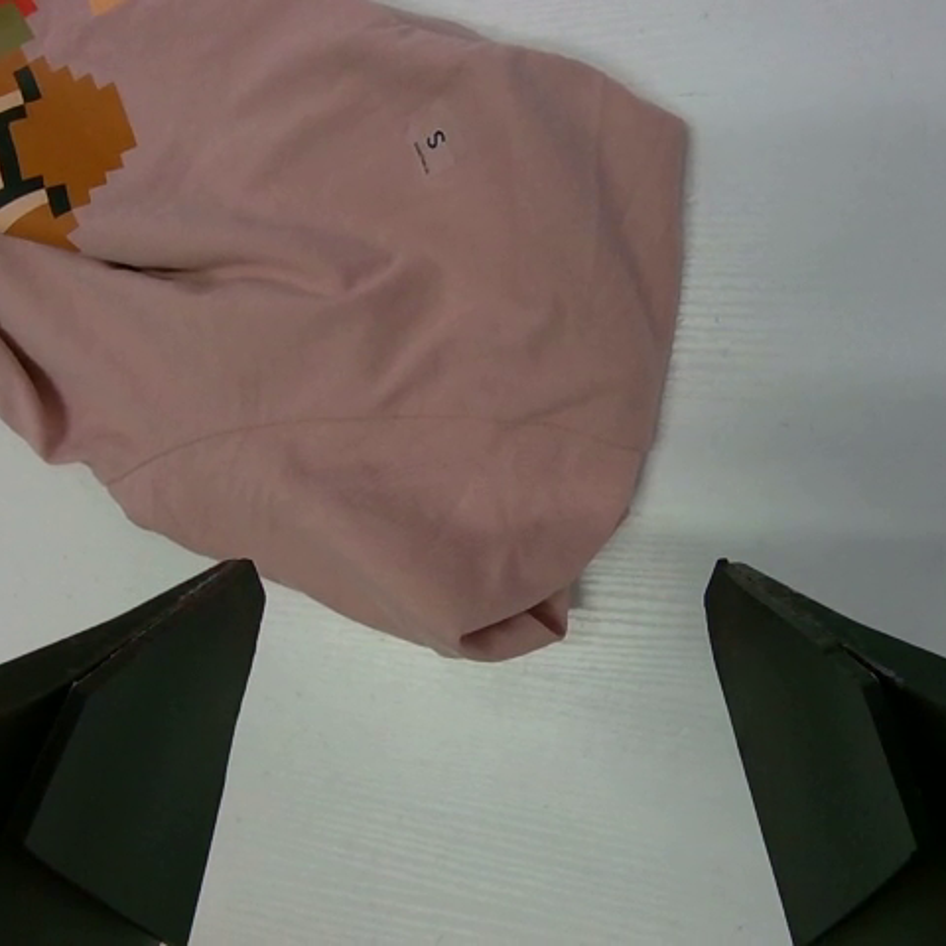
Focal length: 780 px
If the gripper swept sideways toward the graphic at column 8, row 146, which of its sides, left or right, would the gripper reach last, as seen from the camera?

Left.

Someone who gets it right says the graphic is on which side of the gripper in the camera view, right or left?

Left.

